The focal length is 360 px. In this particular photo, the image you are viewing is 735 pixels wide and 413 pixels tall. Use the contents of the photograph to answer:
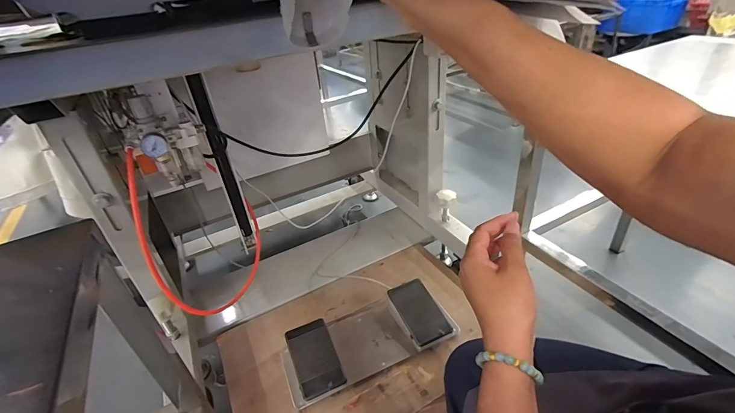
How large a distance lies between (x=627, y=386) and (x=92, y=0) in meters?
0.783

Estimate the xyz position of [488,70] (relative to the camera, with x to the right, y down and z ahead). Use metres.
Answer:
(0.099, -0.112, 0.291)

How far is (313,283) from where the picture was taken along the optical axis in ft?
3.169

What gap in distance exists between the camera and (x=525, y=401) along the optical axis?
0.940ft

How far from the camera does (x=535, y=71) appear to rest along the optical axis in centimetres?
27.4

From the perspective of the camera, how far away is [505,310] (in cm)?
30.6

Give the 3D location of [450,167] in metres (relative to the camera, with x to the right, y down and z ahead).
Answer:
(0.366, -0.170, 1.557)

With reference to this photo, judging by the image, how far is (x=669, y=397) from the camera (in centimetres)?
38.4

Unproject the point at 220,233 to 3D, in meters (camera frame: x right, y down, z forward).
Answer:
(-0.459, 0.084, 1.107)

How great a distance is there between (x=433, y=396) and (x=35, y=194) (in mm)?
1325

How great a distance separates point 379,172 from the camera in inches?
51.49

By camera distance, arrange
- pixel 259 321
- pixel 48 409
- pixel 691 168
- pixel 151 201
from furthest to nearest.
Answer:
pixel 151 201 → pixel 259 321 → pixel 691 168 → pixel 48 409

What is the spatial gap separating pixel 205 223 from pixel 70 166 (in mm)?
490

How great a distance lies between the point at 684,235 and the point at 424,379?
564 millimetres

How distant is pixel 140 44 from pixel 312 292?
0.673m

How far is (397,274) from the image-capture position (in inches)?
38.25

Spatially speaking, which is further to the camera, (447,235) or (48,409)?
(447,235)

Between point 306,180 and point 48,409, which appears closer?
point 48,409

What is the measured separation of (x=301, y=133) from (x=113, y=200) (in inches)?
18.33

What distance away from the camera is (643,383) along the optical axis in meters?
0.414

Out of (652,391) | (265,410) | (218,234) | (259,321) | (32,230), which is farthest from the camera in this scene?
(32,230)

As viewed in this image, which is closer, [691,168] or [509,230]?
[691,168]

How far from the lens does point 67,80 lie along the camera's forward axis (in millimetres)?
417
